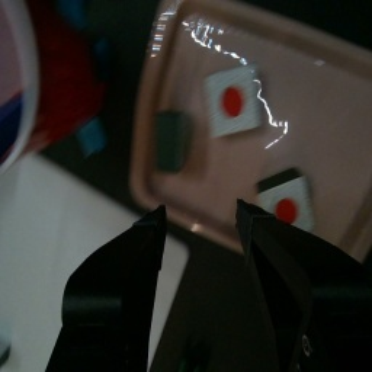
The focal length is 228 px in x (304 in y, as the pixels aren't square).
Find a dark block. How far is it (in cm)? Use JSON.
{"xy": [175, 139], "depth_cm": 22.9}
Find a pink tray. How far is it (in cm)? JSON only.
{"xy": [311, 89], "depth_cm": 20.2}
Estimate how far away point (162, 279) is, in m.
0.27
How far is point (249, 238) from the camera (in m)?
0.12
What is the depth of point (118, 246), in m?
0.09
